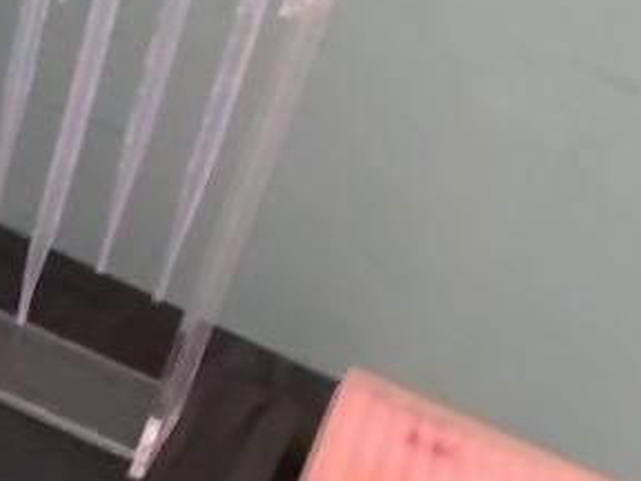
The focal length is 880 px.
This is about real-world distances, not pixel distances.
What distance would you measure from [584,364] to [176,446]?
1.389 feet

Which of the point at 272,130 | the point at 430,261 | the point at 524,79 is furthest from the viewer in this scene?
the point at 430,261

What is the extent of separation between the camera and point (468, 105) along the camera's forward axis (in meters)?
0.62

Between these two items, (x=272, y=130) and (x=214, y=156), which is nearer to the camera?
(x=272, y=130)

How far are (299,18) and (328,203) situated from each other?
43.3cm

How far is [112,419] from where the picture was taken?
308mm

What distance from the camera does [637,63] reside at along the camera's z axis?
1.922ft

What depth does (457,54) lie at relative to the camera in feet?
2.01

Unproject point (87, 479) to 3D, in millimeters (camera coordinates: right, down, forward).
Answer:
(-77, 79, 281)

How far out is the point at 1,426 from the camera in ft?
0.95

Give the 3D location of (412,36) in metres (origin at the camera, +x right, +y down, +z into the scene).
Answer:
(0.061, -0.138, 0.615)

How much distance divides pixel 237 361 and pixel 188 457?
0.223ft

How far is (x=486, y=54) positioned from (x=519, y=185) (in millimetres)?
94

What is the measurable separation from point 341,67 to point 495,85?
106 mm

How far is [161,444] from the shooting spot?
0.991 ft

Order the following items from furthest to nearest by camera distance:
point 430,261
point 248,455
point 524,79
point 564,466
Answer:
1. point 430,261
2. point 524,79
3. point 248,455
4. point 564,466

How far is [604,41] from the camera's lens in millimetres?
587

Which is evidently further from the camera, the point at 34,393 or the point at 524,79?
the point at 524,79

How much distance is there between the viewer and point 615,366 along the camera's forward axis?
0.65 m

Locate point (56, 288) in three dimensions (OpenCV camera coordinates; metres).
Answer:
(-0.116, 0.021, 0.374)

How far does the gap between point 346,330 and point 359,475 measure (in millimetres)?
445

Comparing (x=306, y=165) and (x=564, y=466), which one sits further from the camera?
(x=306, y=165)

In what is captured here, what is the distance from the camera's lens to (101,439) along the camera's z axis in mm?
297
